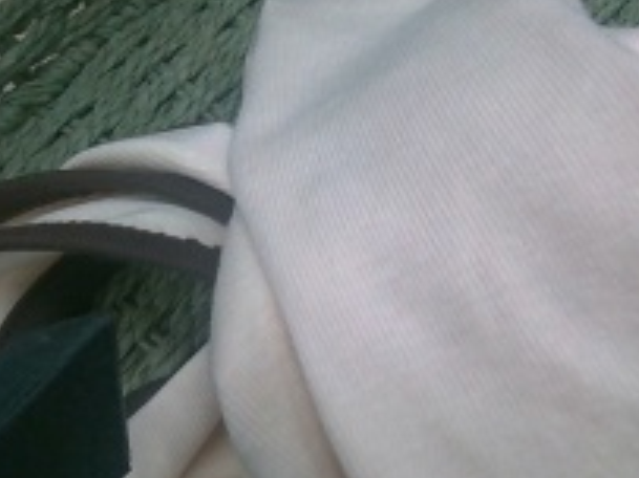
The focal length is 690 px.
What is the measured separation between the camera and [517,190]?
0.071m

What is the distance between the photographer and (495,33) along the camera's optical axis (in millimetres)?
86

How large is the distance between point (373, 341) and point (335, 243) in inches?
0.49

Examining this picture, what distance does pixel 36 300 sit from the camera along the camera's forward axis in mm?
118

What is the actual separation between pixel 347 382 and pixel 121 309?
0.086m

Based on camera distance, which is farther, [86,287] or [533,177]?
[86,287]

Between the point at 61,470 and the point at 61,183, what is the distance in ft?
0.207

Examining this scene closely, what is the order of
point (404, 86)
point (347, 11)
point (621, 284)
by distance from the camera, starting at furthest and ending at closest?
1. point (347, 11)
2. point (404, 86)
3. point (621, 284)

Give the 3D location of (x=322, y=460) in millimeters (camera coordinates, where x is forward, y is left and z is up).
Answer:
(72, 0, -24)

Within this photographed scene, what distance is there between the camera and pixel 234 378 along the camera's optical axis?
7.8 centimetres

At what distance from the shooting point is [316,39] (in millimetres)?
120

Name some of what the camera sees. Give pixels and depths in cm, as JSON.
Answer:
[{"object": "pink garment", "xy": [530, 325], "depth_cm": 6.6}]

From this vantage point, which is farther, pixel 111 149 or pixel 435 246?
pixel 111 149

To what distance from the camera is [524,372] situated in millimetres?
66

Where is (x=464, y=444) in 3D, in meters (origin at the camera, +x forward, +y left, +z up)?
(0.065, -0.014, -0.020)

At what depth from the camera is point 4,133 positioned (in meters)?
0.166

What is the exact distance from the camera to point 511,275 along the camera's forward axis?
68 mm
